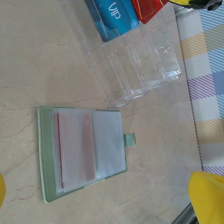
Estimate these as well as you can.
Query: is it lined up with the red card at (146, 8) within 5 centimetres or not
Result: No.
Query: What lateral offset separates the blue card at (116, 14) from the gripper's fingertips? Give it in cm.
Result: 3.2 centimetres to the right.
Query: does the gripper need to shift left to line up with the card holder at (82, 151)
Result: Yes.
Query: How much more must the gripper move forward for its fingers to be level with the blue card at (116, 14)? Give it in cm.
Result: 23.6 centimetres.
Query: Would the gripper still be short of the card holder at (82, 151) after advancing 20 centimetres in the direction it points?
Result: No.
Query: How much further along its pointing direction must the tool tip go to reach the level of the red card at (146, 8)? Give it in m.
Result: 0.234 metres.
